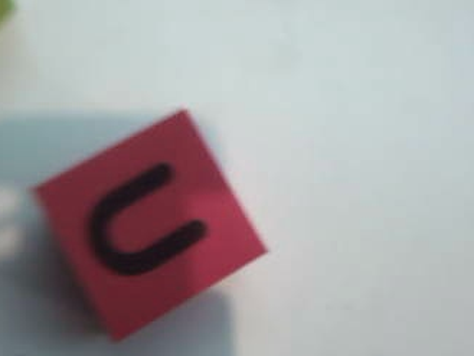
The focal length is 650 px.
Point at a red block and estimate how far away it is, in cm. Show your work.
Location: (151, 228)
Endpoints: (73, 266), (224, 179)
Apparent span = sqrt((224 - 73)**2 + (266 - 179)**2) = 174 px
True span ~ 5.0 cm
Depth = focal length * true span / apparent span = 650 * 5.0 / 174 = 18.7 cm
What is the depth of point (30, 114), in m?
0.240
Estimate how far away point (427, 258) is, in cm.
24.7
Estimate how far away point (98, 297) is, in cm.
18.3
